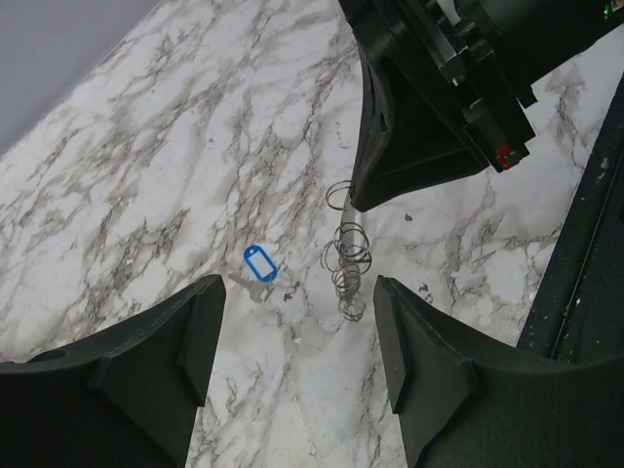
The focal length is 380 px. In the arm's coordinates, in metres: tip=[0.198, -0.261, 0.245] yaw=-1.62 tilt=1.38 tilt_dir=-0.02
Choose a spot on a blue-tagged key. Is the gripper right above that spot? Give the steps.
Blue-tagged key: at (263, 267)
Where the gripper would land: (351, 378)
Error right in the picture ≈ -0.088 m
Error up in the picture ≈ 0.113 m
Picture right, in the arm's axes = (cos(yaw), sin(yaw)) = (cos(-1.62), sin(-1.62)) = (-0.049, -0.999)
Picture up, in the arm's axes = (-sin(yaw), cos(yaw)) = (0.999, -0.049)
Move = error right · picture right + error up · picture up = -0.088 · (-0.049, -0.999) + 0.113 · (0.999, -0.049) = (0.117, 0.082) m
Goal = tip + move = (0.198, -0.261) + (0.117, 0.082) = (0.315, -0.179) m
Distance to move = √(0.117² + 0.082²) = 0.143 m
Lined up (within 0.02 m)? 0.143 ≥ 0.02, so no
